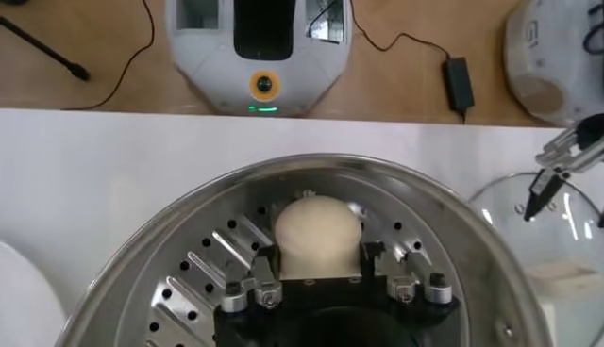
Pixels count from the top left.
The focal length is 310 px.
Operator: what is distance between the surface at <17, 322> and the surface at <454, 36>
Robot: A string stretched from the surface at <17, 322> to the surface at <454, 36> would measure 152.7cm.
Operator: Identify the one closer to the camera: the surface at <50, 69> or the surface at <17, 322>.
Robot: The surface at <50, 69> and the surface at <17, 322> differ in depth, and the closer of them is the surface at <17, 322>.
Operator: How far away does the surface at <43, 38> sit from the point where this was shot?
Robot: The camera is separated from the surface at <43, 38> by 101.1cm.
Operator: I want to know how far the surface at <23, 278> is from the camera.
Robot: From the lens, the surface at <23, 278> is about 32.3cm away.
Operator: How far are the surface at <43, 38> and the surface at <23, 278> from each other?
Robot: The 3D distance between the surface at <43, 38> and the surface at <23, 278> comes to 105.4cm.
Operator: the camera and the surface at <454, 36> more than 280cm apart?
Robot: No.
Operator: What's the range from the camera to the surface at <540, 247>?
Robot: From where the picture was taken, the surface at <540, 247> is about 44.4cm away.
Operator: Tell me how far into the scene the surface at <544, 297> sits, measured from the camera.
Robot: The surface at <544, 297> appears at a camera distance of 37.1cm.
